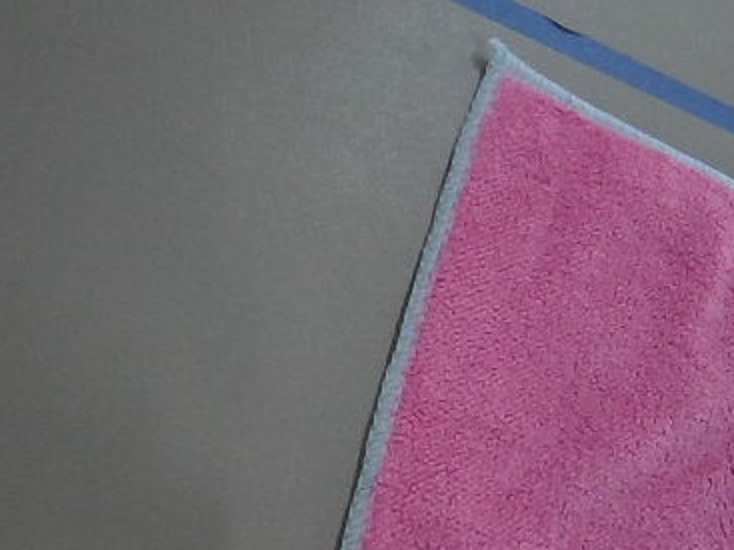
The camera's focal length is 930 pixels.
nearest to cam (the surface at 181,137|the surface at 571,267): The surface at 181,137.
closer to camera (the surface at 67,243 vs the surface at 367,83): The surface at 67,243.
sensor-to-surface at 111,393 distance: 219 mm.
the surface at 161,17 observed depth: 249 mm.
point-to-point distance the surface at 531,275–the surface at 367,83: 74 mm.
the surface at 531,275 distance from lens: 280 mm.
